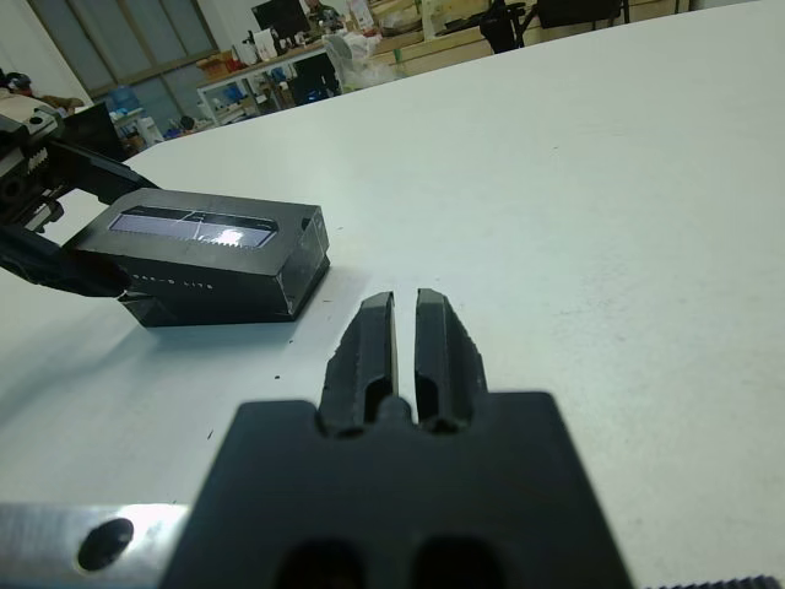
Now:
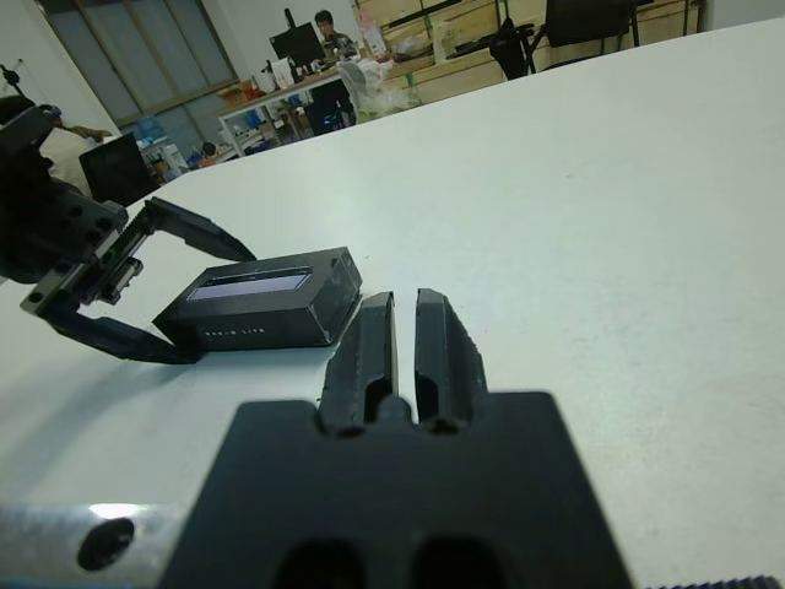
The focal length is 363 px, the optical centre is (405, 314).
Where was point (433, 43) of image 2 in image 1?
[422, 19]
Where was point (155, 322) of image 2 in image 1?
moved
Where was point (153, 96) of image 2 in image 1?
[129, 65]
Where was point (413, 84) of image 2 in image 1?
[401, 60]
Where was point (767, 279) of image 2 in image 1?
[761, 251]
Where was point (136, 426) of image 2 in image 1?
[81, 405]
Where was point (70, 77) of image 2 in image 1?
[42, 45]
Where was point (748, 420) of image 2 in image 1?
[742, 399]
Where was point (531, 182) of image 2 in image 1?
[517, 153]
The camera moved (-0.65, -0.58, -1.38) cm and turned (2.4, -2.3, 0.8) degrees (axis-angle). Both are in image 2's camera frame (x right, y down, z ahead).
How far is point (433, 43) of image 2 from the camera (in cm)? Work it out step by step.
Match in image 1: (422, 19)
Lens distortion: small
With the camera's turn undone = (422, 19) rotated by (-2.4, 2.3, -0.8) degrees = (432, 42)
Disparity in x = 432 − 433 = -1 px, too small to triangulate
Depth ≈ 257.5 cm
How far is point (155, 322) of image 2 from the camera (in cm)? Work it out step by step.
Match in image 1: it moved, so can't triangulate
Depth ≈ 21.7 cm
